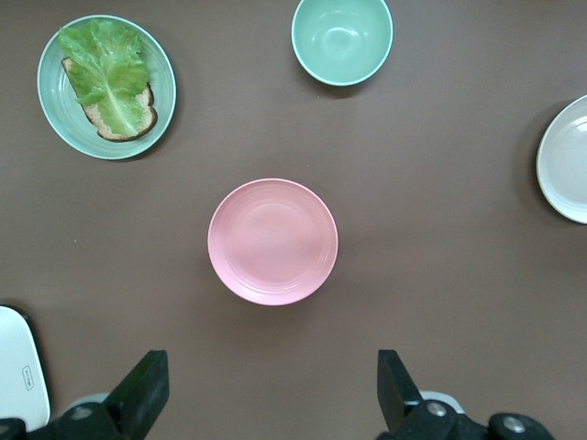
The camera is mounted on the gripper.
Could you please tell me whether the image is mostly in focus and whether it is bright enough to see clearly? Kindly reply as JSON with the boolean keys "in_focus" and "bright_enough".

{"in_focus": true, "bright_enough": true}

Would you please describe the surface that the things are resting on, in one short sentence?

They are resting on a plain, smooth, brownish-grey surface.

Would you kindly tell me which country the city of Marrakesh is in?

Morocco

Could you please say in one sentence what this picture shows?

The picture shows a top-down view of several dishes, one holding bread topped with a lettuce leaf, with dark gripper fingers at the bottom edge.

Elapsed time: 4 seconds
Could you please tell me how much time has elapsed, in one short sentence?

The elapsed time is 4 seconds.

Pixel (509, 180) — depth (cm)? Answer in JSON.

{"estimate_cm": 54.6}

